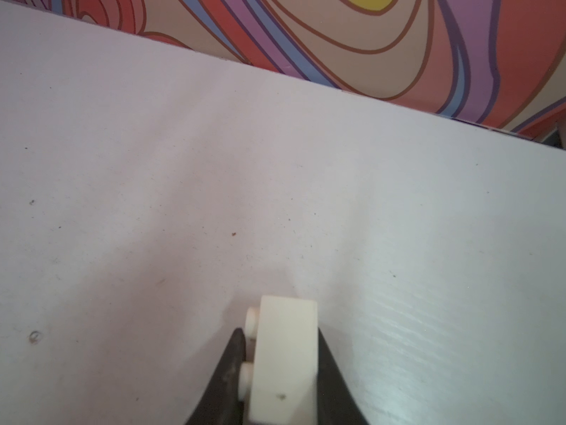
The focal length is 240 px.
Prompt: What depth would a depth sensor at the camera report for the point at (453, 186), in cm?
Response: Looks like 14.5 centimetres.

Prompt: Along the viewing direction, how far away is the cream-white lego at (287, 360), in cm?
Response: The camera is 7.3 centimetres from the cream-white lego at (287, 360).

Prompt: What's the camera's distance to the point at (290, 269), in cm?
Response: About 11.6 centimetres.

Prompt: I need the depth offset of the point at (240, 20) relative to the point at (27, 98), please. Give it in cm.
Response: 7.3 centimetres farther.

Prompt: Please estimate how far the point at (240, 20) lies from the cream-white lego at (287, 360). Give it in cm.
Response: Just about 28.5 centimetres.

